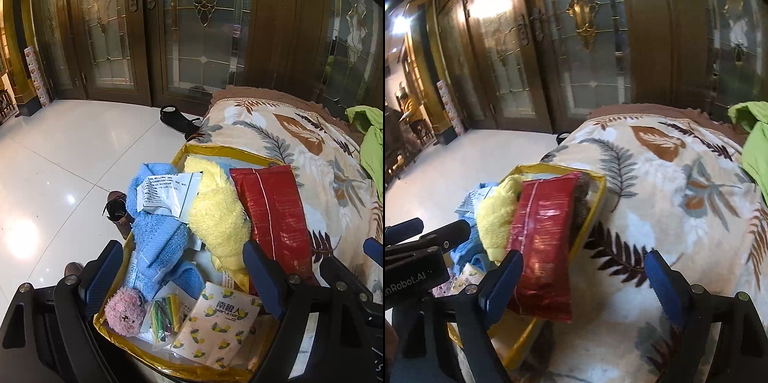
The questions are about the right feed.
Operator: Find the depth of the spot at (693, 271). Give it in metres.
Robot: 0.185 m
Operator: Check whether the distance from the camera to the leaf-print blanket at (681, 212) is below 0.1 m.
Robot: no
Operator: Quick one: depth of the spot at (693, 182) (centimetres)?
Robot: 28.2 cm
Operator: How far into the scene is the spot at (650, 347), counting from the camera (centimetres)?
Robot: 13.4 cm
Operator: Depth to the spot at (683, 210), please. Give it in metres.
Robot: 0.243 m
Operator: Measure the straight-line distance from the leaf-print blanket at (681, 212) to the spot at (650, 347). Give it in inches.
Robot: 7.7 in
